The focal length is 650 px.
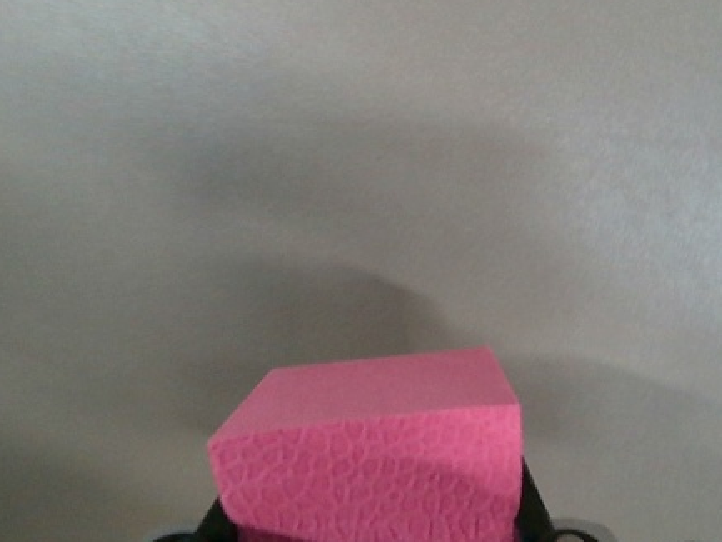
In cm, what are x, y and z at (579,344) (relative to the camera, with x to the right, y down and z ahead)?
(7.7, 2.6, 22.3)

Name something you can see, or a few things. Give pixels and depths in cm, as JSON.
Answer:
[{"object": "red block", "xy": [371, 486], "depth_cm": 12.2}]

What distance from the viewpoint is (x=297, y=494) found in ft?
0.406

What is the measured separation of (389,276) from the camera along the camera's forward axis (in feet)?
0.775

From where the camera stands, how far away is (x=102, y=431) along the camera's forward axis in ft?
0.896

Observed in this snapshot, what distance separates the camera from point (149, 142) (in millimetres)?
251

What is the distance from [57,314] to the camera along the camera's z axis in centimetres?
27.1

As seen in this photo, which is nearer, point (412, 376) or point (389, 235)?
point (412, 376)

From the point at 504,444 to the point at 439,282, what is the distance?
0.380 feet

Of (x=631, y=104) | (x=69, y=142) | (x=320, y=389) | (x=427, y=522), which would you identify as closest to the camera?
(x=427, y=522)

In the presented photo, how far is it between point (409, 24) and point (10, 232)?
0.178 meters

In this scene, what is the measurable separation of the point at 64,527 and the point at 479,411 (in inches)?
9.16

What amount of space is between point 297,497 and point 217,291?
0.461ft

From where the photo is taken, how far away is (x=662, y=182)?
0.209 metres

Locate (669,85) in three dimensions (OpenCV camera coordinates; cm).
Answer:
(10.3, -6.2, 20.4)

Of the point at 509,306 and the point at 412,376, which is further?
the point at 509,306

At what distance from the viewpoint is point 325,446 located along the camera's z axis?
0.122 m

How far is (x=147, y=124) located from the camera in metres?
0.251
